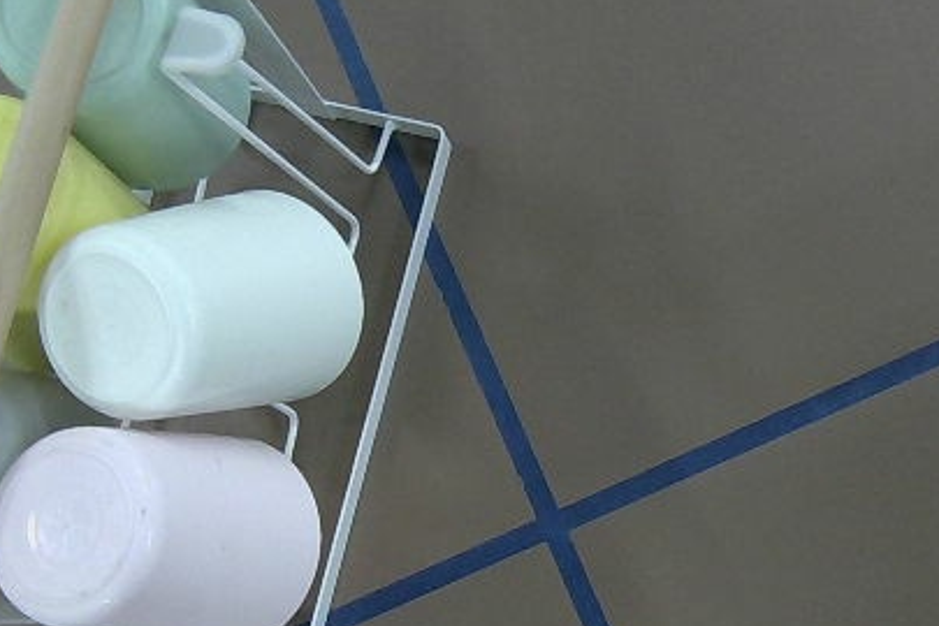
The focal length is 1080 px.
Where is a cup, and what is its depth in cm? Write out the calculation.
Location: (221, 302)
Endpoints: (42, 338), (357, 279)
Apparent span = sqrt((357 - 42)**2 + (338 - 279)**2) = 320 px
Real span ~ 10.1 cm
Distance from the camera = focal length * real span / apparent span = 1080 * 10.1 / 320 = 34.1 cm
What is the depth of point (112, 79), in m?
0.330
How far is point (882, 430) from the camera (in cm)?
43.9
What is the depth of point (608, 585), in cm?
44.4
